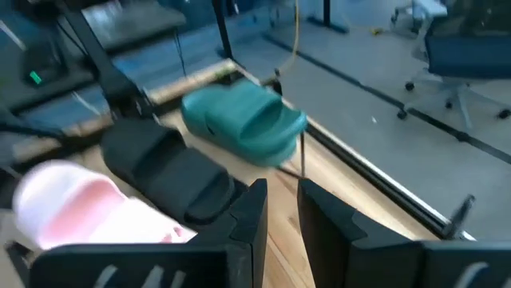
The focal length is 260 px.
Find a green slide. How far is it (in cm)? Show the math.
Location: (238, 116)
Edge pixels: (227, 148), (258, 86)
Size in the image = sqrt((258 - 227)^2 + (148 - 86)^2) = 69 px
True size ≈ 11.1 cm
Depth = focal length * true size / size in the image = 260 * 11.1 / 69 = 41.8 cm
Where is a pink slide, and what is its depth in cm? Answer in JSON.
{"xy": [73, 209], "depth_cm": 30.7}
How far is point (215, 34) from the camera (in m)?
3.773
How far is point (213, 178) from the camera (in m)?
0.348
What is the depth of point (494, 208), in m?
1.352
